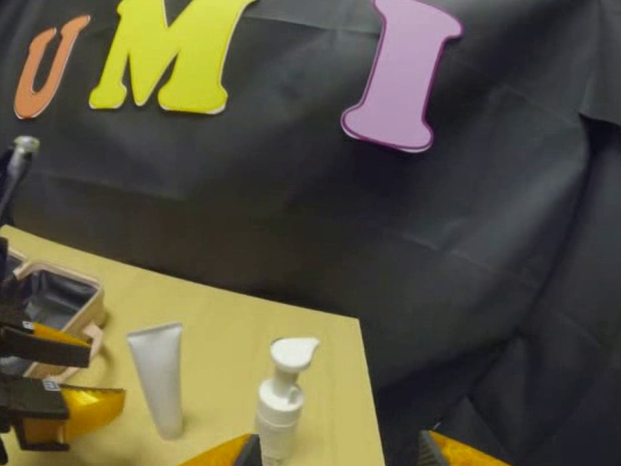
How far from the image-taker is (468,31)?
607 mm

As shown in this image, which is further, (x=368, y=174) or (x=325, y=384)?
(x=368, y=174)

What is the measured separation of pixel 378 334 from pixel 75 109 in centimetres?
92.6

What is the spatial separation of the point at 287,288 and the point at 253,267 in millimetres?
87

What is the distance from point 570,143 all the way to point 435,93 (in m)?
0.35

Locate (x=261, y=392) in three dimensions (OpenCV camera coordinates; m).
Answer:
(-0.049, 0.172, 0.332)

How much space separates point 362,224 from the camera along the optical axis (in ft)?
2.40

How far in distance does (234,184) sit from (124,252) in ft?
1.08

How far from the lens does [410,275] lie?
76.8 cm

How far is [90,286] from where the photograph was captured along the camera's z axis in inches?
22.38

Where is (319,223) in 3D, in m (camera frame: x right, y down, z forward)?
(0.017, -0.023, 0.734)

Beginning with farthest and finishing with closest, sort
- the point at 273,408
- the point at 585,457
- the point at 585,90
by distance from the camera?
the point at 585,90
the point at 585,457
the point at 273,408

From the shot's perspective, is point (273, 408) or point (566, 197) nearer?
point (273, 408)

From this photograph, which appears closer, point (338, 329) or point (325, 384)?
point (325, 384)

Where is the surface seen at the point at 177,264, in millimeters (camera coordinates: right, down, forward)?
(-293, 68, 793)

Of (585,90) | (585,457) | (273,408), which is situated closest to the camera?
(273,408)

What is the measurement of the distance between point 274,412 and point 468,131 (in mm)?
660

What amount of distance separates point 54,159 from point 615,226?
1264 millimetres

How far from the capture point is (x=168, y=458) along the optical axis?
341 millimetres

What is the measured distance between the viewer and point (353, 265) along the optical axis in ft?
2.50

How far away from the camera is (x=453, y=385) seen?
33.99 inches

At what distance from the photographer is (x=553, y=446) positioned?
0.57 metres

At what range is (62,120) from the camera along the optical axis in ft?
2.31
